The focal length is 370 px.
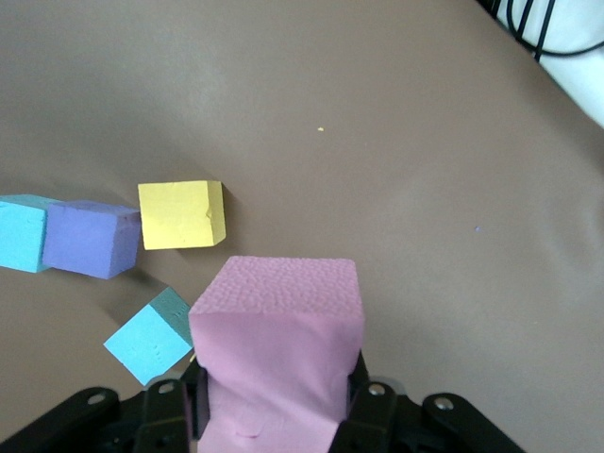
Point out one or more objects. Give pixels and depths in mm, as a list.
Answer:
- pink block [279,330]: 120 mm

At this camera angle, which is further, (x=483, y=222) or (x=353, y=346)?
(x=483, y=222)

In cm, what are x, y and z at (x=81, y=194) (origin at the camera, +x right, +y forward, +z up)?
(-23.3, 37.8, 3.7)

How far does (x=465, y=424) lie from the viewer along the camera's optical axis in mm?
98

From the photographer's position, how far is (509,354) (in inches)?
16.15

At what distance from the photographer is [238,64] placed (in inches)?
14.35

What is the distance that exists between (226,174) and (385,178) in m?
0.165

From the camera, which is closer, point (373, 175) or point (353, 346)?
point (353, 346)

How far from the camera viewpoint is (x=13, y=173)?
0.374 metres

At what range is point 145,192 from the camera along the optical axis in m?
0.320

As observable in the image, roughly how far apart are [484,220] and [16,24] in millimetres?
512

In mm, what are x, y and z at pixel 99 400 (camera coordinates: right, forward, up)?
(-59, 105, -49)

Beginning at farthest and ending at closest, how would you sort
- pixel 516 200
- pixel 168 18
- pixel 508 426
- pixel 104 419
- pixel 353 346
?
pixel 508 426 > pixel 516 200 > pixel 168 18 > pixel 353 346 > pixel 104 419

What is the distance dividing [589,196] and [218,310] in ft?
1.416

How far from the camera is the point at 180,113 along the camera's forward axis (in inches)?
14.55

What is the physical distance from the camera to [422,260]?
0.395m

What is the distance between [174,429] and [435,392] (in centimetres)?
39.8

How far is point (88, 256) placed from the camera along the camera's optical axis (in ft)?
1.072
